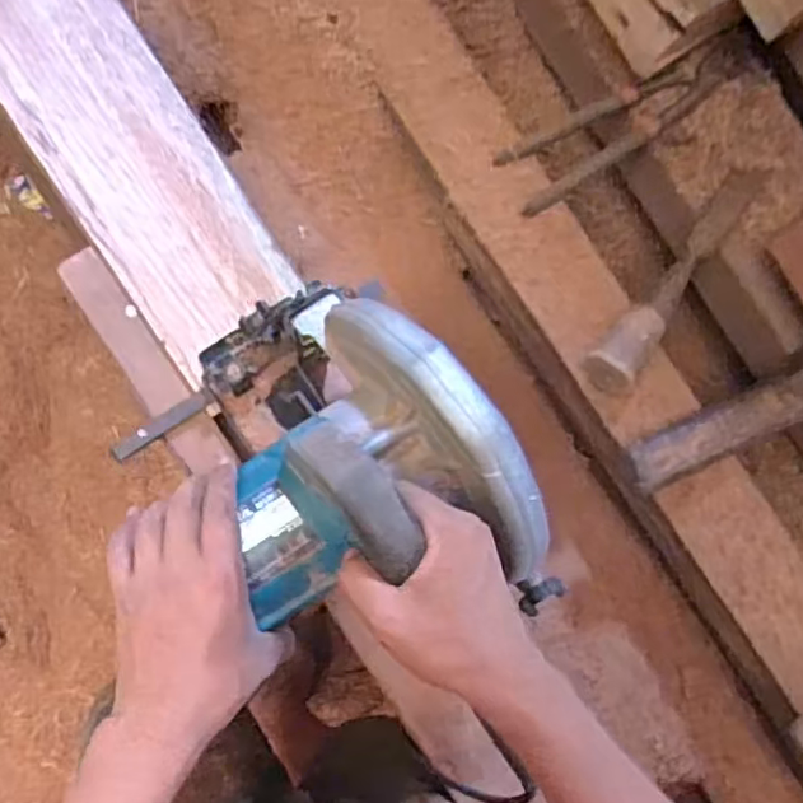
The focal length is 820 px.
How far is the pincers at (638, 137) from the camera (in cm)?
64.8
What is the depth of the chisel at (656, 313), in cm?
65.0
